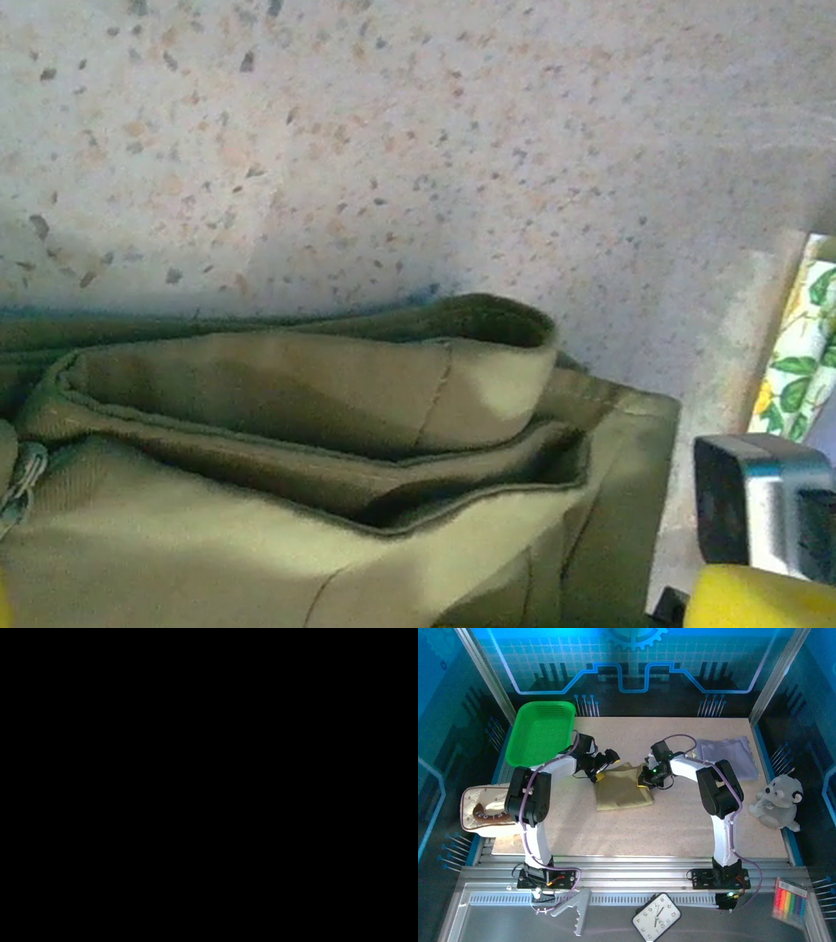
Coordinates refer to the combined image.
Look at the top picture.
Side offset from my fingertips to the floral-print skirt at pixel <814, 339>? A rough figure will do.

25cm right

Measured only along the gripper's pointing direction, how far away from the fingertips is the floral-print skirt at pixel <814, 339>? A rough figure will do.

27cm

